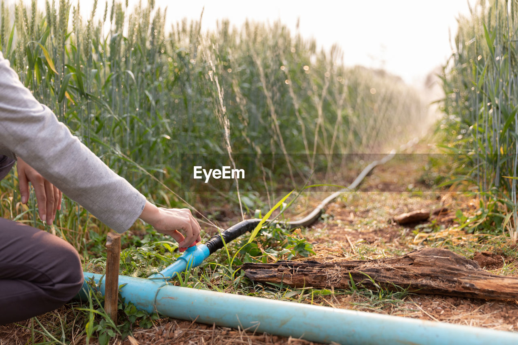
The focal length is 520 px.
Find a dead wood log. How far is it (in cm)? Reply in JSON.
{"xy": [412, 217], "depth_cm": 187.1}
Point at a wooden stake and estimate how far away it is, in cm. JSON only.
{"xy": [112, 276], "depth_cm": 106.6}
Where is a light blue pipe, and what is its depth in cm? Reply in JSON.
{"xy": [184, 262], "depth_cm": 123.6}
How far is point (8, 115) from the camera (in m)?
0.886
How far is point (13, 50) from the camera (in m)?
1.516
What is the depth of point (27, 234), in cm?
97.9
